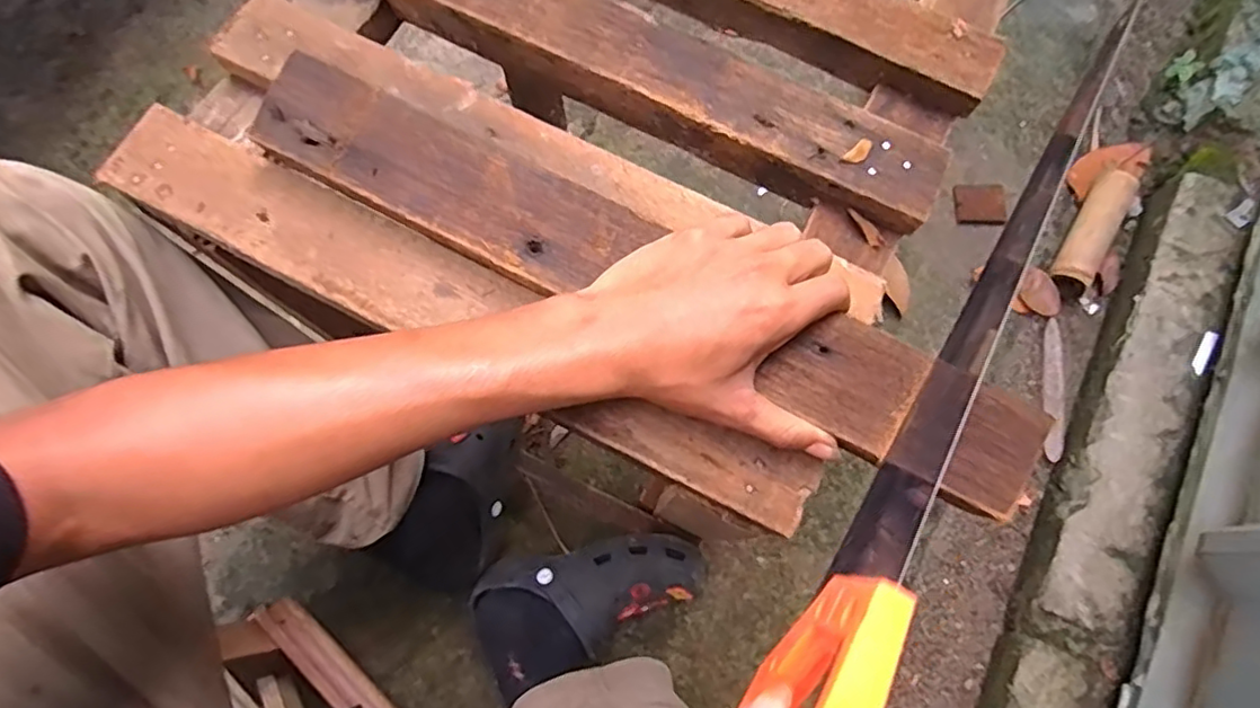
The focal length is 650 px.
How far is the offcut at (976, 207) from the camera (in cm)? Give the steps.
Opposite edges: (953, 204), (1006, 204)
Physical span ≈ 7.3 cm
Apparent span = 1006 - 953 = 53 px
Distance = focal length × physical span / apparent span = 650 × 7.3 / 53 = 89.5 cm
